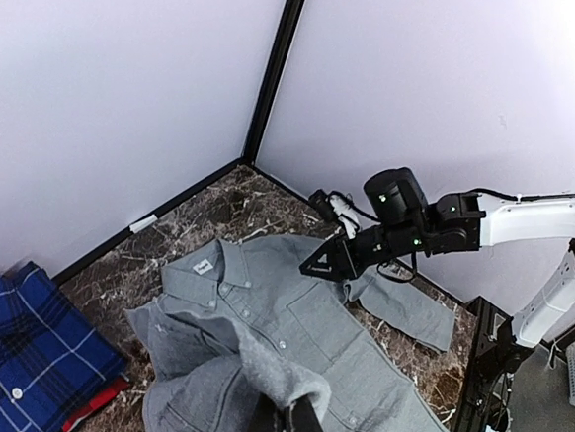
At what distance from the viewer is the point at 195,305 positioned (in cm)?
54.0

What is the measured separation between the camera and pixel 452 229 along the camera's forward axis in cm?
41.0

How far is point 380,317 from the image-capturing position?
63.7cm

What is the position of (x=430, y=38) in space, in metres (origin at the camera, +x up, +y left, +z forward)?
(0.346, -0.282, 0.561)

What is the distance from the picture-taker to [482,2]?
470 mm

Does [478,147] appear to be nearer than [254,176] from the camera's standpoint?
Yes

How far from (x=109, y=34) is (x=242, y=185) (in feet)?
1.618

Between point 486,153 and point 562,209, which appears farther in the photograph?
point 486,153

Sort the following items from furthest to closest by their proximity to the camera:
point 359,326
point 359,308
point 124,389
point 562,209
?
point 359,308 > point 359,326 > point 124,389 > point 562,209

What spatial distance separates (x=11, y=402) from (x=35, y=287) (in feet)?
0.544

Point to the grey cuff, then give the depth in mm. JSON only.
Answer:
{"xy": [265, 376], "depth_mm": 83}

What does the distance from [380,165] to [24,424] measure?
31.48 inches

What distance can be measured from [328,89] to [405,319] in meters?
0.529

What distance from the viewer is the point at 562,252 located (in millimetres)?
603

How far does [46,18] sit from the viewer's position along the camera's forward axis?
26.6cm

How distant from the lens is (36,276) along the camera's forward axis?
37.4 cm

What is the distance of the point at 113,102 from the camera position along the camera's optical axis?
434 mm

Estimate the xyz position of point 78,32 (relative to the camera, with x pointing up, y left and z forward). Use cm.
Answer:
(22.4, 25.2, 31.5)
